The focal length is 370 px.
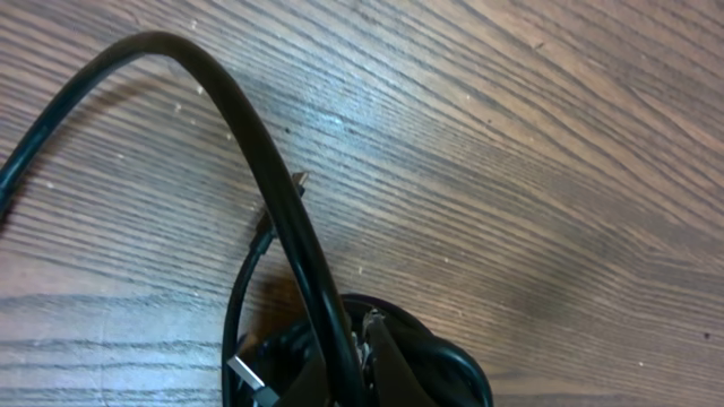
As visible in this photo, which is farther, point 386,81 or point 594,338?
point 594,338

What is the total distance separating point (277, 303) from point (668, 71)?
23.5 centimetres

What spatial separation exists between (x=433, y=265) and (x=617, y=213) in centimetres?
11.3

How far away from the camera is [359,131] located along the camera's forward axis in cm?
15.6

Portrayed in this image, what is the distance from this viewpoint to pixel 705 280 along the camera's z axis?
9.06 inches

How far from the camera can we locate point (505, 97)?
0.565 feet

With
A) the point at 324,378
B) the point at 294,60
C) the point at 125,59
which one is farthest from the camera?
the point at 294,60

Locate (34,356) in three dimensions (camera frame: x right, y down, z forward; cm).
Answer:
(-12.2, 5.7, 13.6)

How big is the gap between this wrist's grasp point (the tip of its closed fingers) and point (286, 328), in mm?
70

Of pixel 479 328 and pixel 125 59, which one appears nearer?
pixel 125 59

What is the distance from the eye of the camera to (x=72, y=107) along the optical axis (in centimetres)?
12.6

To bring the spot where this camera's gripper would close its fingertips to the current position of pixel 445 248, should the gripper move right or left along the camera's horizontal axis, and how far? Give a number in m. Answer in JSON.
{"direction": "right", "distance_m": 0.040}

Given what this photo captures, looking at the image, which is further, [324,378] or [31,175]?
[31,175]

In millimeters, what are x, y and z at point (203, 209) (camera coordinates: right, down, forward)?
(-63, 2, 144)

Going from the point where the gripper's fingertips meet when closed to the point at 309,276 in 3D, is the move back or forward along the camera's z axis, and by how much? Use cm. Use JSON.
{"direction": "back", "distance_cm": 3.3}

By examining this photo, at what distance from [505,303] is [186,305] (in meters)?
0.151

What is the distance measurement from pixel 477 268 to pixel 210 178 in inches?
5.10

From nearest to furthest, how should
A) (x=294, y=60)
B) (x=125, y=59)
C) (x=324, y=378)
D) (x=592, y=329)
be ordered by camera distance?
1. (x=324, y=378)
2. (x=125, y=59)
3. (x=294, y=60)
4. (x=592, y=329)

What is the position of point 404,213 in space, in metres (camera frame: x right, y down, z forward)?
(0.019, 0.004, 0.167)

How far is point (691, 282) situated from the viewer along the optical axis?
22.7 centimetres

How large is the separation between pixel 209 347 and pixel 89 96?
106mm

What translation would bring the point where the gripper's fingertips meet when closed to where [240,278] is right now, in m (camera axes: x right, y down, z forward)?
(-0.049, -0.003, 0.054)

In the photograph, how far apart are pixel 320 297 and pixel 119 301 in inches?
4.67

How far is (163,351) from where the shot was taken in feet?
0.484

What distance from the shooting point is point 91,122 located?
0.424 feet

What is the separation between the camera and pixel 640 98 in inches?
7.66

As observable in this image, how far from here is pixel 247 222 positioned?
0.149 meters
